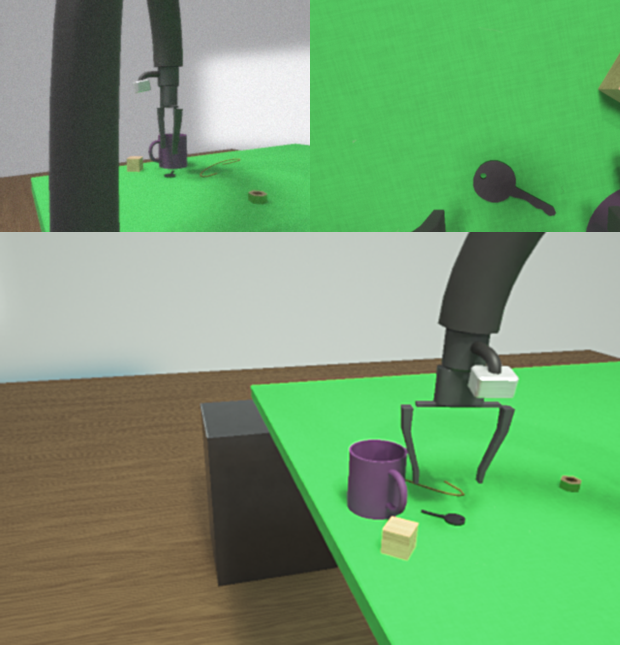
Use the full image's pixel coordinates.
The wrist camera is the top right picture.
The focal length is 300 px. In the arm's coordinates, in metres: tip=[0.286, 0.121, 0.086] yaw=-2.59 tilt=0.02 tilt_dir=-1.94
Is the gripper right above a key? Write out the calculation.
Key: at (503, 186)
Where the gripper would land: (518, 184)
Offset right in the picture ~ -0.009 m
Offset up in the picture ~ 0.000 m
Picture right, in the arm's axes = (cos(yaw), sin(yaw)) = (cos(-2.59), sin(-2.59)) = (-0.852, -0.524)
Picture up, in the arm's axes = (-sin(yaw), cos(yaw)) = (0.524, -0.852)
Move = offset right * picture right + offset up * picture up = -0.009 * (-0.852, -0.524) + 0.000 * (0.524, -0.852) = (0.008, 0.005) m
Target = tip + move = (0.286, 0.121) + (0.008, 0.005) = (0.294, 0.126) m
Distance to move = sqrt(0.008**2 + 0.005**2) = 0.009 m
Lined up (within 0.02 m)? 0.009 < 0.02, so yes
